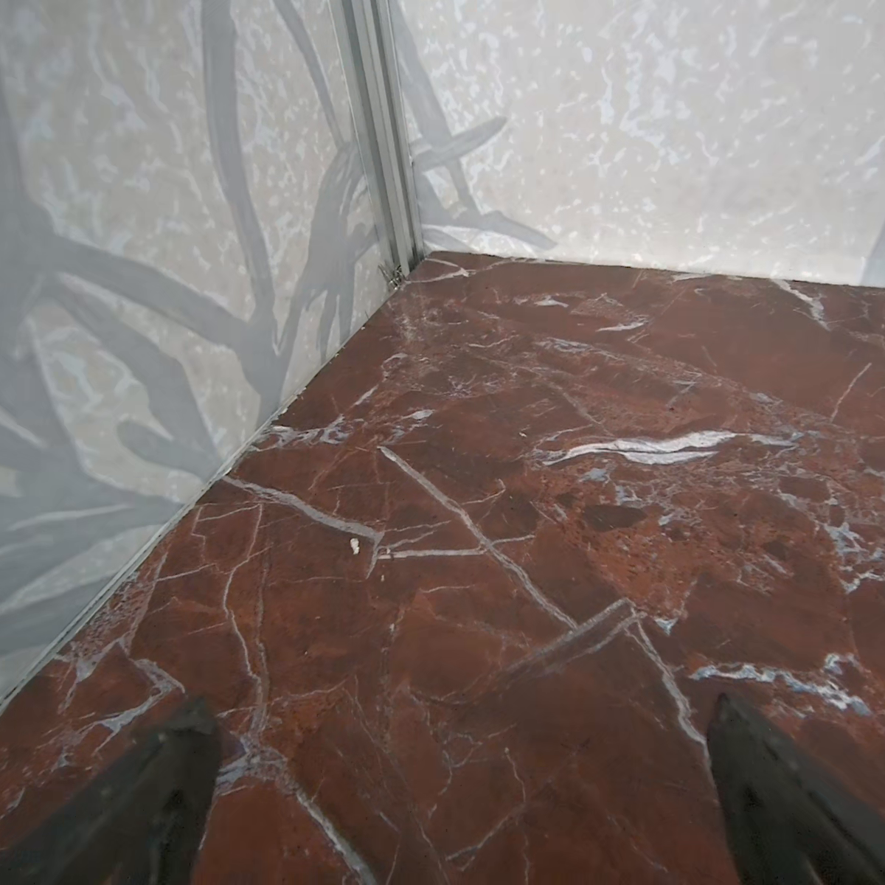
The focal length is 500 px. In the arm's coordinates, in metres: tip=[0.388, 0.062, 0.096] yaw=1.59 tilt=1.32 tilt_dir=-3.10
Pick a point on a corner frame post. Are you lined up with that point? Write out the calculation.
Corner frame post: pixel (384, 139)
Spot straight below the gripper: (490, 850)
Error right in the image ~ -0.058 m
Error up in the image ~ 0.435 m
Image right, in the arm's axes = (cos(yaw), sin(yaw)) = (cos(1.59), sin(1.59)) = (-0.019, 1.000)
Image up, in the arm's axes = (-sin(yaw), cos(yaw)) = (-1.000, -0.019)
Move = error right * image right + error up * image up = -0.058 * (-0.019, 1.000) + 0.435 * (-1.000, -0.019) = (-0.434, -0.066) m
New position = tip + move = (0.388, 0.062) + (-0.434, -0.066) = (-0.046, -0.004) m
Length of the move = sqrt((-0.434)**2 + (-0.066)**2) = 0.439 m
Lined up (within 0.02 m)? 0.439 >= 0.02, so no
